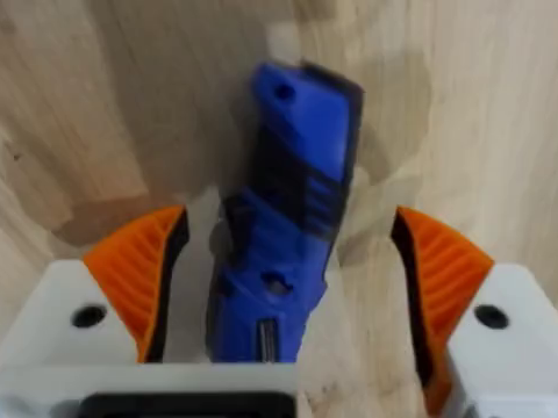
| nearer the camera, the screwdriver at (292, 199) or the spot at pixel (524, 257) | screwdriver at (292, 199) |
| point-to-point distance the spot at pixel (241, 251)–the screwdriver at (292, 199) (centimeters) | 4 |
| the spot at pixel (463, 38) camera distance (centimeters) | 20 |
